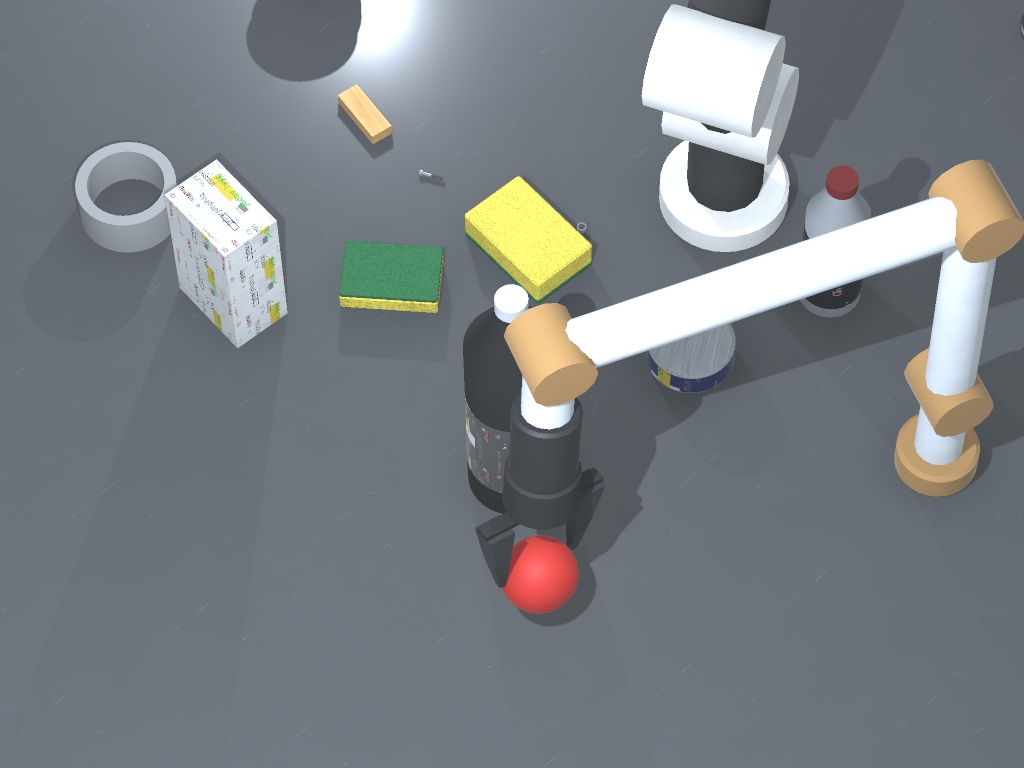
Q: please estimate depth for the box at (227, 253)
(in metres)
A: It's 3.36 meters away.
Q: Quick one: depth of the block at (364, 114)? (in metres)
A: It's roughly 3.63 meters from the lens.
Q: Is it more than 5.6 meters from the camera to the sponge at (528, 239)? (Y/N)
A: N
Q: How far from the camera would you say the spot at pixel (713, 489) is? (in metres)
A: 3.42 meters.
